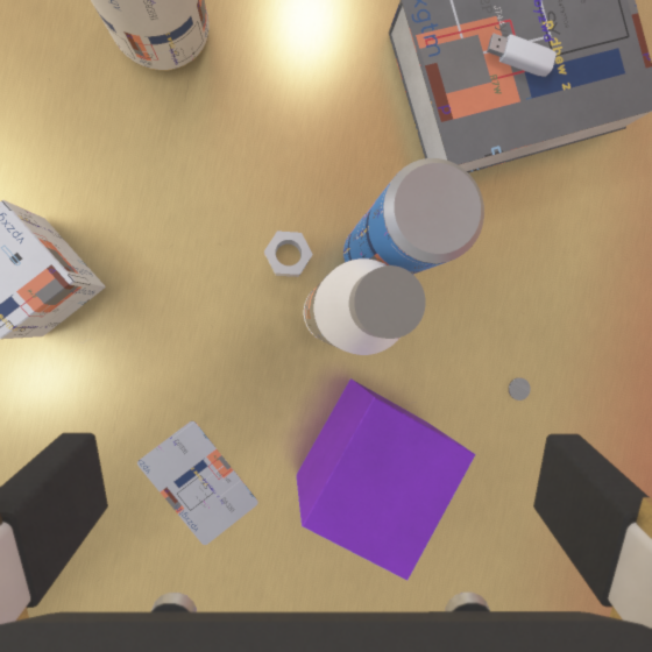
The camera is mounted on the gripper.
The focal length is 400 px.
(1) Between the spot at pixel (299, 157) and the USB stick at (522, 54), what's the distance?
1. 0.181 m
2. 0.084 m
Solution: 1
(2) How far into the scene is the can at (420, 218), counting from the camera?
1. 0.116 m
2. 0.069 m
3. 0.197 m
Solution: 3
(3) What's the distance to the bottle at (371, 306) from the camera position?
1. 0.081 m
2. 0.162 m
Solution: 2
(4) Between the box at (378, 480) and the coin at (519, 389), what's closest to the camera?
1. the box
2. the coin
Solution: 1
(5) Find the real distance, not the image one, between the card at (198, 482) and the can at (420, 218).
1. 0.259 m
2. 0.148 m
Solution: 1
